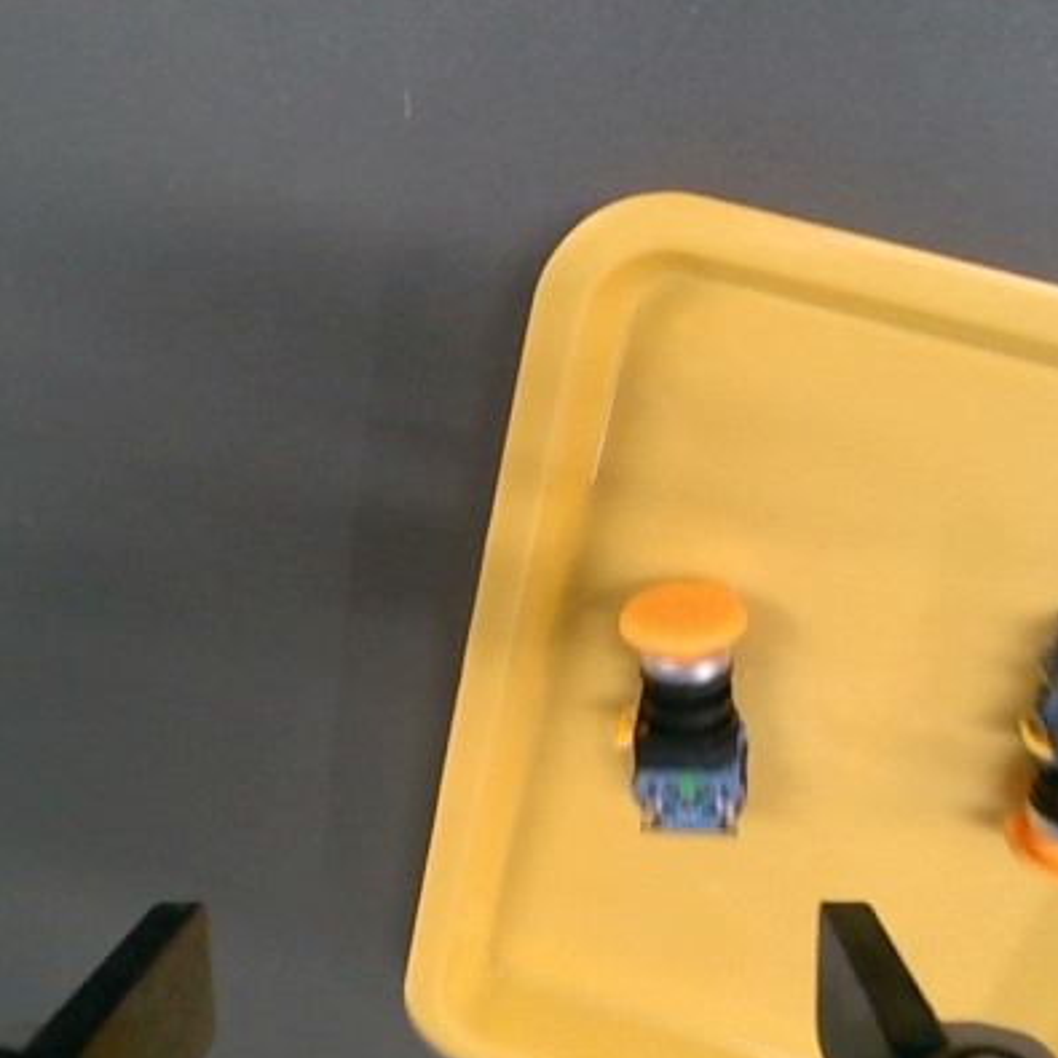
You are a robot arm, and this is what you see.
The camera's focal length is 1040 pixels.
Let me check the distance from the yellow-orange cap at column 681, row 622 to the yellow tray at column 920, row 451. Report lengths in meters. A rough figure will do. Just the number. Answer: 0.09
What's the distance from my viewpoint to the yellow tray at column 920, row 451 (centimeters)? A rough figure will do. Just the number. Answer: 30
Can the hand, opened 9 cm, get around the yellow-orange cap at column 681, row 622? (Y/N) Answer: Y
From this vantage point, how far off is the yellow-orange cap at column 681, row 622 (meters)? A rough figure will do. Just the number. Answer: 0.31
